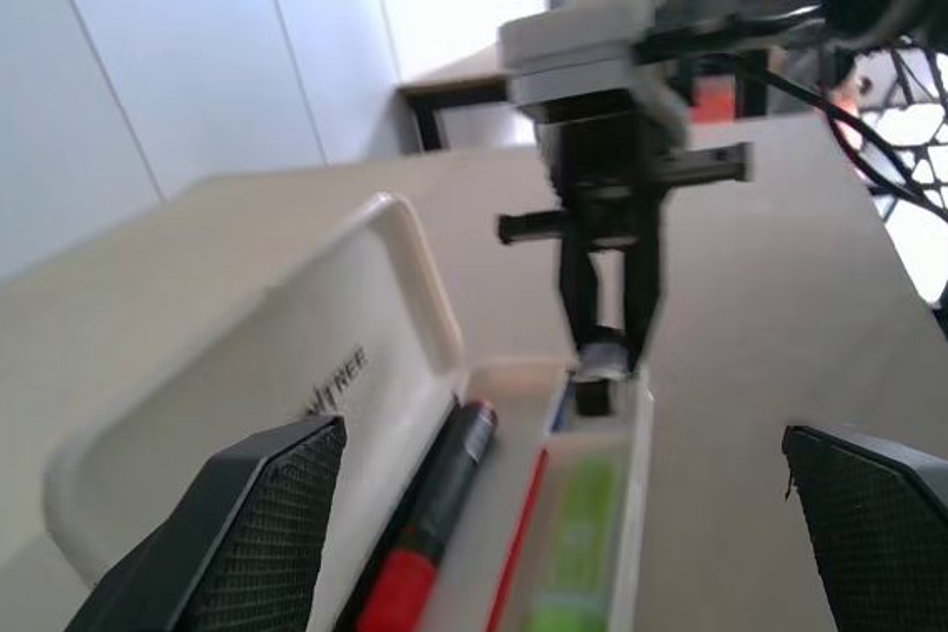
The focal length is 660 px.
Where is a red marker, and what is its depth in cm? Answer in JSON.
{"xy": [391, 614], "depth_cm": 19.4}
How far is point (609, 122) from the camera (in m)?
0.225
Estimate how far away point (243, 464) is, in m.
0.075
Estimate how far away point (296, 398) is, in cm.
20.5
